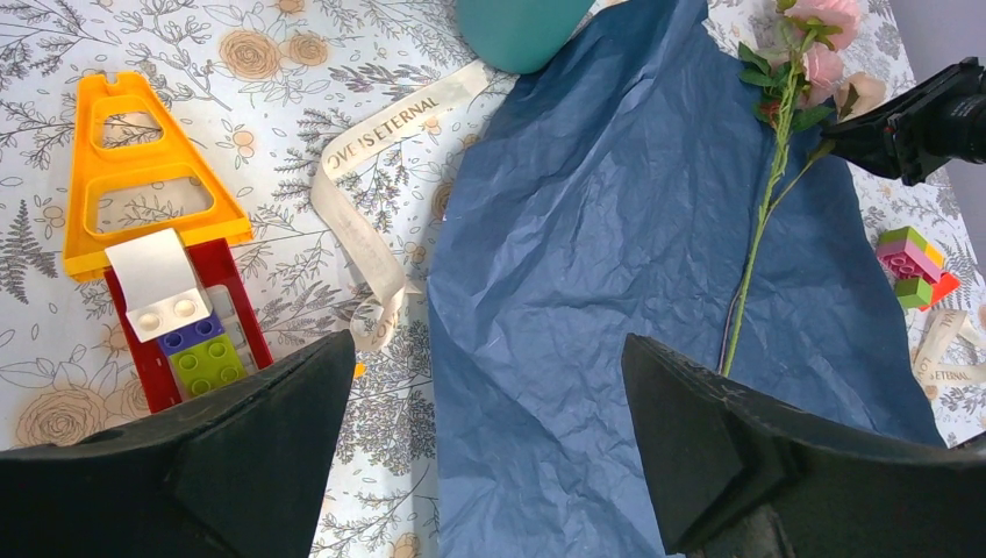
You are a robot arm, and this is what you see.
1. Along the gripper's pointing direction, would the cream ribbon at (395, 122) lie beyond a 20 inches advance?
no
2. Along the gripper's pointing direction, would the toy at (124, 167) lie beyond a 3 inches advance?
yes
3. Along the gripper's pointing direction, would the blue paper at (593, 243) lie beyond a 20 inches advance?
no
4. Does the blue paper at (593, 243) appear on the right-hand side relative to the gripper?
yes
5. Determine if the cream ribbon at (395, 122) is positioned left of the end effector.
yes
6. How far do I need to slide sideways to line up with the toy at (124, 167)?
0.219 meters to the left to line up with the toy at (124, 167).
